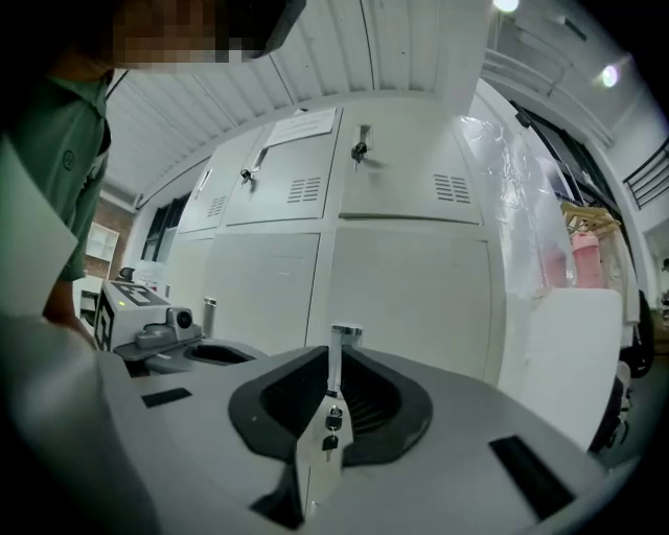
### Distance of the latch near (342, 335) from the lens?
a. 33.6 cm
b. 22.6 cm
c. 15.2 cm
b

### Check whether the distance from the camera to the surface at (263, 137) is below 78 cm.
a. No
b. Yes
b

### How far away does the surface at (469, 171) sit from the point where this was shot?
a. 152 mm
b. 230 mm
b

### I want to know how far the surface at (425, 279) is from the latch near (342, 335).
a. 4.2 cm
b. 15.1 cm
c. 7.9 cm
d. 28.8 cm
b

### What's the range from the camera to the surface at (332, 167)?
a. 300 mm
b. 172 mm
a

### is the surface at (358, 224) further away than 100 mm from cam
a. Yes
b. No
a

